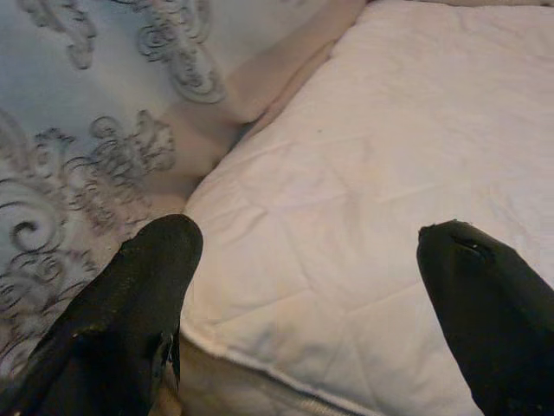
Work out how much farther the surface at 215,55 lies from the camera than the surface at 50,42 does.
around 16.5 cm

Check which of the surface at 447,268 and the surface at 111,191 is farther from the camera.
the surface at 111,191

Tell me if the surface at 344,320 is nearer to the camera than 20 cm. Return a boolean.
false

Of the surface at 499,207 and the surface at 69,239, which lies nearer to the camera?
the surface at 69,239

Compute the norm of the vector from the surface at 69,239 to the surface at 111,191.
around 5.8 cm

Tell me the distance between the surface at 50,42 and the surface at 499,207.
around 41.8 cm

For the log: distance between the surface at 215,55 and the surface at 447,268?
around 39.1 cm

